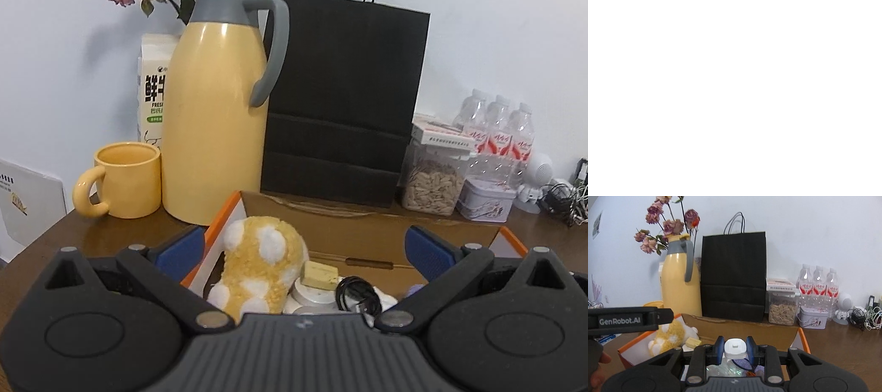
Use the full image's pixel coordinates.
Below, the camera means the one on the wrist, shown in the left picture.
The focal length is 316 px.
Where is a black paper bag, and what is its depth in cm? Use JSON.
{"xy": [341, 105], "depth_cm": 48.9}
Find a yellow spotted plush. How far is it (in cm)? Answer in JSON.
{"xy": [261, 266], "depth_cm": 21.1}
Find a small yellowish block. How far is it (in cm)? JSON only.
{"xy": [319, 274], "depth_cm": 25.6}
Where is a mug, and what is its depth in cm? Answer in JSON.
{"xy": [126, 178], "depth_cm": 34.4}
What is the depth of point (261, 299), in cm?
19.8
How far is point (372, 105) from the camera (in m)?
0.483
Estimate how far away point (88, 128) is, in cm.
63.3
